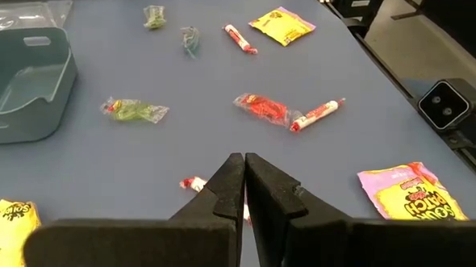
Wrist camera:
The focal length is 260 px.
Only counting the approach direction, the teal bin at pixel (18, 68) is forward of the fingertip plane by 265 mm.
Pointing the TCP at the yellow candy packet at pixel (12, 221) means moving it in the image down.
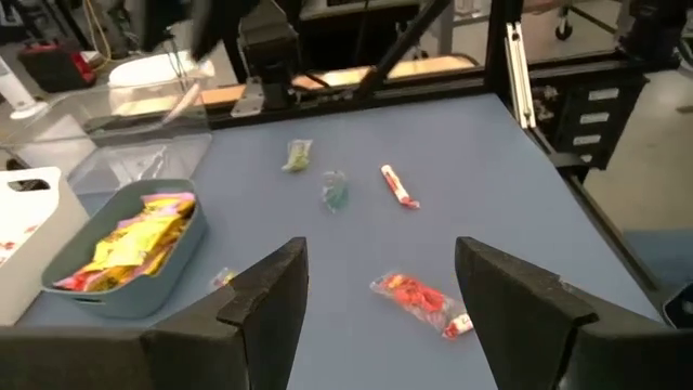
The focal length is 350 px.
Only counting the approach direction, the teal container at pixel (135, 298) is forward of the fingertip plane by 169 mm.
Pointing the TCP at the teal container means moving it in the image down.
